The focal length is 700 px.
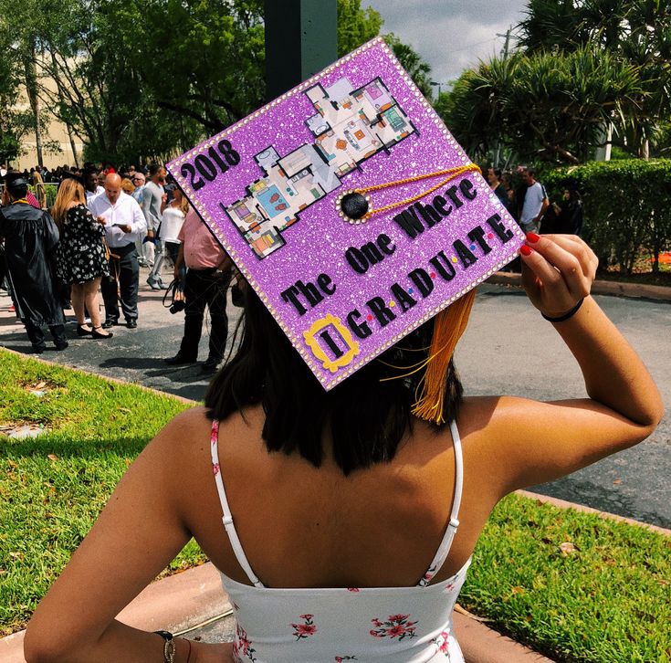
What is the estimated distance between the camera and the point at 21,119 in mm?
43188

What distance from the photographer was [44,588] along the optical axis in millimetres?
2930

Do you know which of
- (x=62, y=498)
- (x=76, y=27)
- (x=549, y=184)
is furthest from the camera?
(x=76, y=27)

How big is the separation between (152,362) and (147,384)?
2.61 feet

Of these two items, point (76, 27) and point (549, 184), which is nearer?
point (549, 184)

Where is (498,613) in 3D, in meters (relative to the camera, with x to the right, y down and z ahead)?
(0.65, 1.12, 2.77)

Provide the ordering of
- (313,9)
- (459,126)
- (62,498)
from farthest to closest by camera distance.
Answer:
(459,126)
(62,498)
(313,9)

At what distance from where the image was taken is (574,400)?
4.09ft

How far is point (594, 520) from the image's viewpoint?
3.53 metres

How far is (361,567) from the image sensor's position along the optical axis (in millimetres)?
1153

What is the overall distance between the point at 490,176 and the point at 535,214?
1.99 m

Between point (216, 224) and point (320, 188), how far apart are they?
17 centimetres

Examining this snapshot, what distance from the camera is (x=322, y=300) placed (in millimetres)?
1093

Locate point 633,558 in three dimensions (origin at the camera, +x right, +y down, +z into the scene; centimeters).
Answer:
(133, 102, 313)

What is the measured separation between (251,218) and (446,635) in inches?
33.8

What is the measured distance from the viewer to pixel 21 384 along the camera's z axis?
6.09 meters

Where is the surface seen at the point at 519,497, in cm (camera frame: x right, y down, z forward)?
(102, 91, 386)

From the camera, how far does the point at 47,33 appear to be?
35.2 m

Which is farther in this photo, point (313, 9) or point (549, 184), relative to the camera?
point (549, 184)

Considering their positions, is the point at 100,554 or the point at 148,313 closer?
the point at 100,554

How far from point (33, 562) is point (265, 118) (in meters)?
2.75

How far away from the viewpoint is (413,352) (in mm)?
1142

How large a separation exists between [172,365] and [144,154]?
127ft
